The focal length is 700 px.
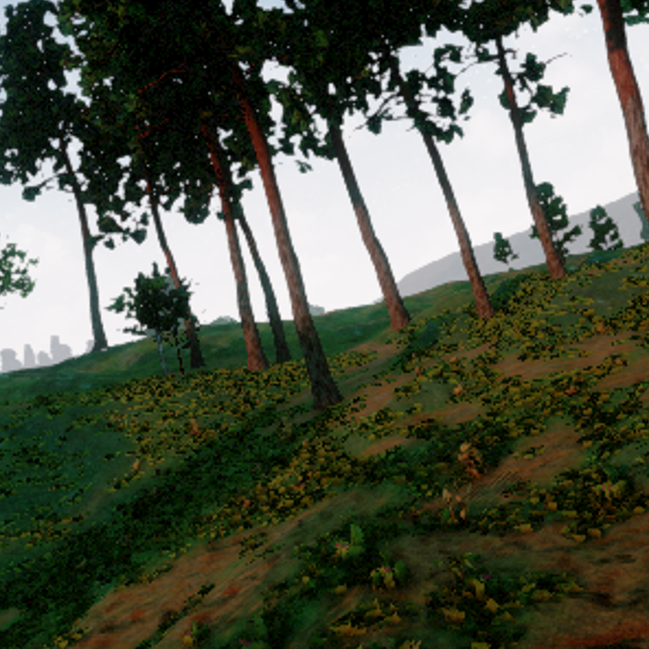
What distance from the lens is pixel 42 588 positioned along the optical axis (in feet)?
70.9

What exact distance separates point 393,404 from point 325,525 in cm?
763

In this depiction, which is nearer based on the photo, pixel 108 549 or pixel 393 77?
pixel 108 549

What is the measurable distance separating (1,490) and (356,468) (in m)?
15.3

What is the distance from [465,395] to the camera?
22.1m

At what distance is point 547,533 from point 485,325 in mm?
20247

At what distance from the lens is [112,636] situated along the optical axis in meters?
15.4

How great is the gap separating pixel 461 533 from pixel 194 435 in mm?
17374

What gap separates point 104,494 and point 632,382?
1839 centimetres

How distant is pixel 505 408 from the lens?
1962cm

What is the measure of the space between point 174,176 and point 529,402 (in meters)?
29.9

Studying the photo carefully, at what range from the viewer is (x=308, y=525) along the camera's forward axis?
641 inches

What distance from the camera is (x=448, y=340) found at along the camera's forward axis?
105ft

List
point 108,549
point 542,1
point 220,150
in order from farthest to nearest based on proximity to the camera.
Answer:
point 220,150 → point 542,1 → point 108,549

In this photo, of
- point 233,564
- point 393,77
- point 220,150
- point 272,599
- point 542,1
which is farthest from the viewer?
point 220,150

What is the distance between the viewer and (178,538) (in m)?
19.4

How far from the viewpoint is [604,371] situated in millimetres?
19312

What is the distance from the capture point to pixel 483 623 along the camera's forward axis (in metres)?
9.87

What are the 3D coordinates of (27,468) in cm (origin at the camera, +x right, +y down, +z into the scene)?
(-1134, 524, 2911)

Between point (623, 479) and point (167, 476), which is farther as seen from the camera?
point (167, 476)

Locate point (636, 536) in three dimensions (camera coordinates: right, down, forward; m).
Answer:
(4.80, 3.14, 11.08)

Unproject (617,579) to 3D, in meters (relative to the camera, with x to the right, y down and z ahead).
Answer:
(4.05, 3.42, 10.08)
